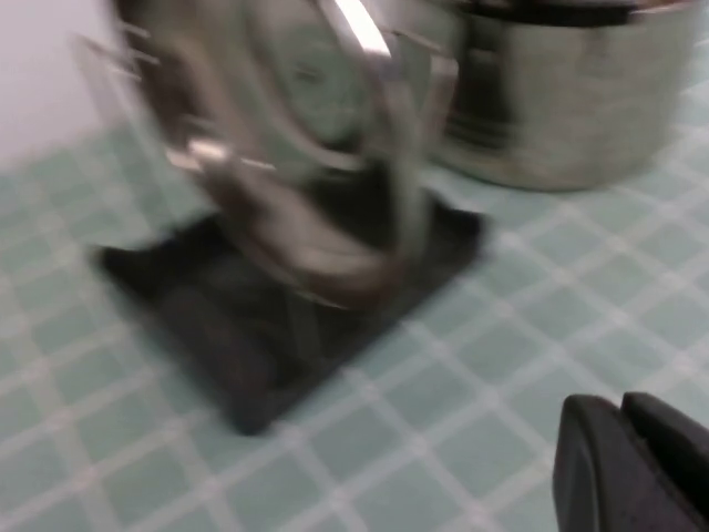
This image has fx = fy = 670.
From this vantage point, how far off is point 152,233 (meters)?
The depth is 0.526 m.

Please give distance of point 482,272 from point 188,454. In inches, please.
I get 8.5 in.

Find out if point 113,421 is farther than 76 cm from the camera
No

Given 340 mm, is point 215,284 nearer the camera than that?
No

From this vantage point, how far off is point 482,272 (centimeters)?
The camera is 44.4 cm from point 482,272.

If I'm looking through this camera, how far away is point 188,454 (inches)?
Point 188,454 sits about 14.7 in away.

